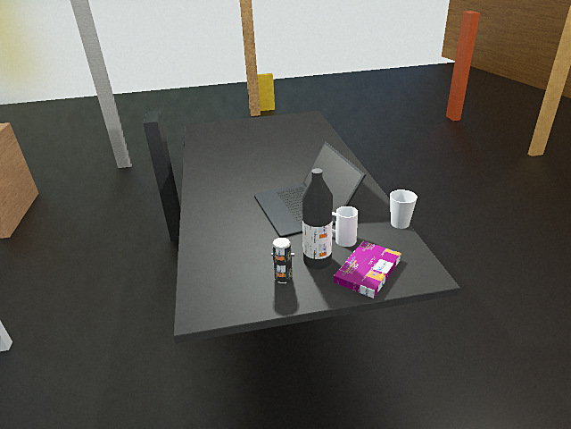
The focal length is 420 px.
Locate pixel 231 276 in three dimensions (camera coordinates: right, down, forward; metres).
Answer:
(-0.163, 0.187, 1.262)

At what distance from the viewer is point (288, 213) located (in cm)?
153.0

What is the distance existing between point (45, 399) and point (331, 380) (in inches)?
43.86

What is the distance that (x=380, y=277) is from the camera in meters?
1.187

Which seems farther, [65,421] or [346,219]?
[65,421]

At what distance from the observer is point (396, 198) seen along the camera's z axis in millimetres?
1448

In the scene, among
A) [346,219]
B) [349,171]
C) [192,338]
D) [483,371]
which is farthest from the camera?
[483,371]

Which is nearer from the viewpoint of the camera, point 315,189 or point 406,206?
point 315,189

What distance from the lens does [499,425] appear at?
1.454m

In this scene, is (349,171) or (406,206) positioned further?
(349,171)

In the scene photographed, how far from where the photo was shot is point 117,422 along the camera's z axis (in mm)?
1530

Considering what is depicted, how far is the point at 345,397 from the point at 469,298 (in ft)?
2.685

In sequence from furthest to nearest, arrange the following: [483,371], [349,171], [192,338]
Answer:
[483,371] > [349,171] > [192,338]

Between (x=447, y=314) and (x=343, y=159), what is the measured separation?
919 mm

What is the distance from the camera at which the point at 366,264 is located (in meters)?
1.240

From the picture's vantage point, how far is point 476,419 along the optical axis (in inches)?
58.15

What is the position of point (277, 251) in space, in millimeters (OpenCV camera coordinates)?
(-24, 103, 1160)

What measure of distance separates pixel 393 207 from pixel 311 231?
1.167 feet

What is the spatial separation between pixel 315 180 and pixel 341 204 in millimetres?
349

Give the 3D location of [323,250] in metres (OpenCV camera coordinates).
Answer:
(0.112, 0.107, 1.237)

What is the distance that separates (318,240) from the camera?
1.215 meters

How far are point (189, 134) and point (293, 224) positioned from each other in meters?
1.092

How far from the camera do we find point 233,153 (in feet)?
6.692
